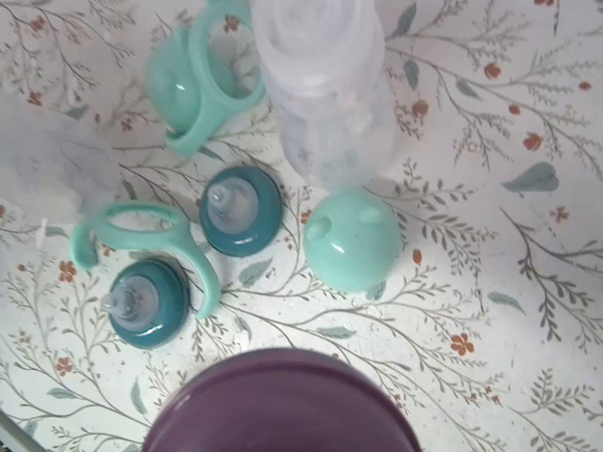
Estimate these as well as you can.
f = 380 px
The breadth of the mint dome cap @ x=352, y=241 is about 62 mm.
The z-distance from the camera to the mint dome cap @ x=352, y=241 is 234 mm.
